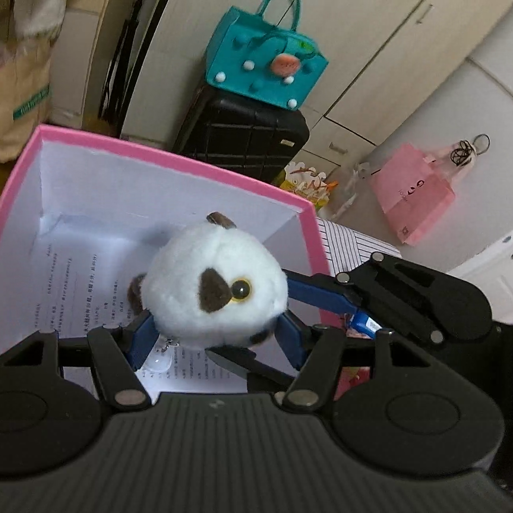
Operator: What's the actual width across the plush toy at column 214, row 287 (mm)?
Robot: about 68 millimeters
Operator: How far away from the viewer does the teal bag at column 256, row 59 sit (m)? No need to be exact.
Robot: about 0.64 meters
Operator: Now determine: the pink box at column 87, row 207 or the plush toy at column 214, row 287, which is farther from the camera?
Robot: the pink box
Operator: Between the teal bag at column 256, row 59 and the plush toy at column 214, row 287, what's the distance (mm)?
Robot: about 709 millimeters
